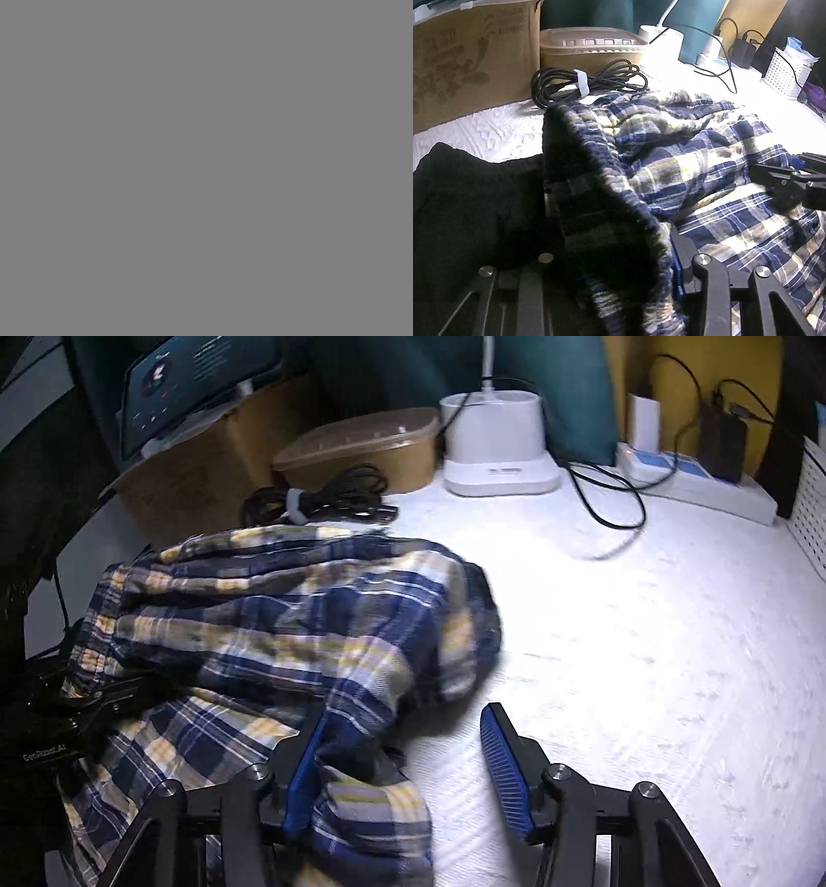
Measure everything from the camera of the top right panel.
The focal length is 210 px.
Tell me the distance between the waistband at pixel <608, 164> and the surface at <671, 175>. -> Roughly 57 millimeters.
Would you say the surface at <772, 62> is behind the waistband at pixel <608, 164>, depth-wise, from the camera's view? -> yes
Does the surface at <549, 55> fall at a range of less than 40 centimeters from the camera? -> yes
